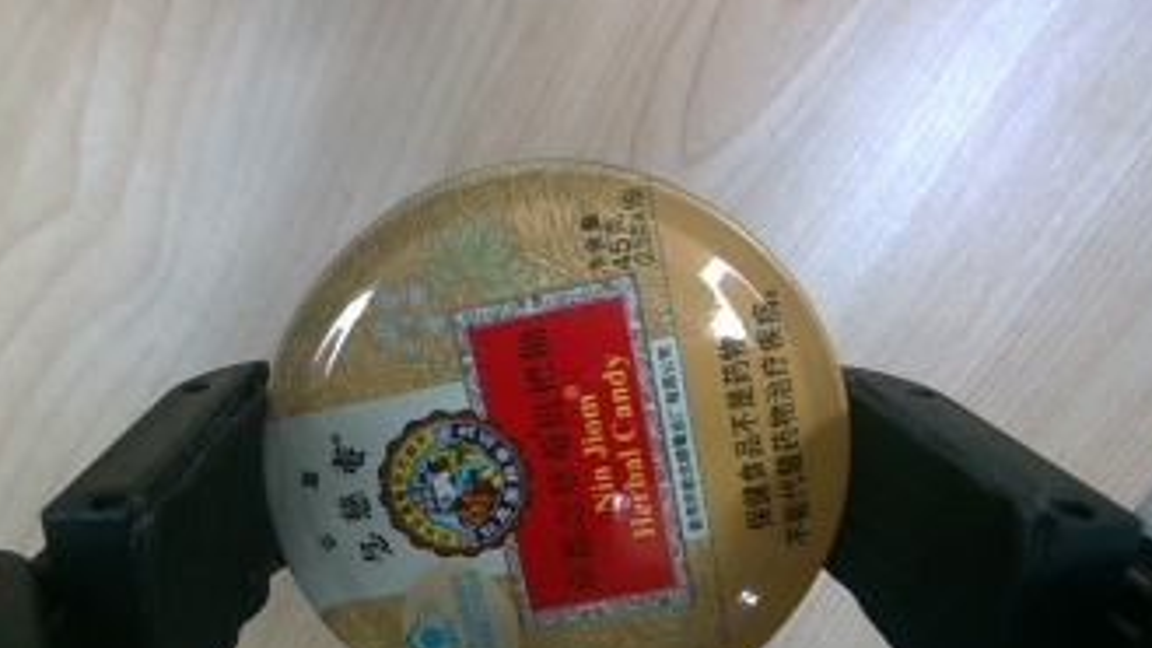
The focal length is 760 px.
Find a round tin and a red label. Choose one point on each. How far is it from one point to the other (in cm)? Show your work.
Round tin: at (554, 436), depth ≈ 8.7 cm
Red label: at (554, 359), depth ≈ 8.6 cm
Offset across the image ≈ 0.9 cm
Depth offset = 8.7 - 8.6 = 0.1 cm
Straight-line distance = √(offset across the image² + depth offset²) = √(0.9² + 0.1²) = 0.9 cm
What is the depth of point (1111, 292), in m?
0.161
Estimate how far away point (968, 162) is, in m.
0.160
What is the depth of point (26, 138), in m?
0.179
